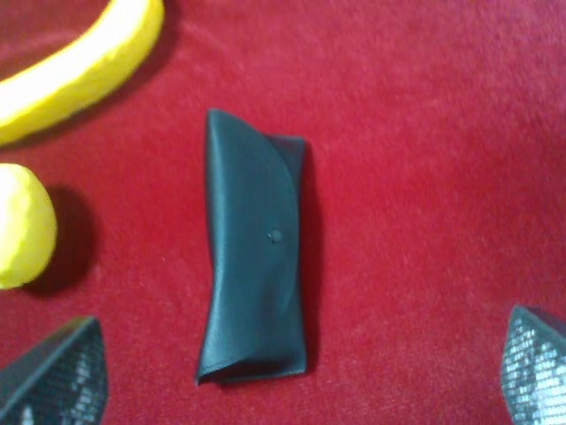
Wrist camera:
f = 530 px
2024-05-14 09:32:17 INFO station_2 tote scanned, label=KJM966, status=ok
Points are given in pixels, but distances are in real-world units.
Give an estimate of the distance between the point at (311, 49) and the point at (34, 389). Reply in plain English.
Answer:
About 14.3 in.
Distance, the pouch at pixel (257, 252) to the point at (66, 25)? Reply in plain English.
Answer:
Roughly 10.1 in in a straight line.
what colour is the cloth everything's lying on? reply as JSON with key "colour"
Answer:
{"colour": "red"}
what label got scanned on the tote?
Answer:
The scanned label was KJM966.
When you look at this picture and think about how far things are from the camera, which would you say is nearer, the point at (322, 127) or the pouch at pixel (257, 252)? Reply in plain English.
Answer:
The pouch at pixel (257, 252).
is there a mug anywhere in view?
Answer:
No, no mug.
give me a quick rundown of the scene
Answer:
A dark, soft-looking case with a flap and a small snap lies near the middle of a red, plush-looking cloth. On the left are a yellow banana-shaped item and a rounded yellow item, both partly cut off by the frame. Textured grey gripper fingertips show in the two bottom corners.
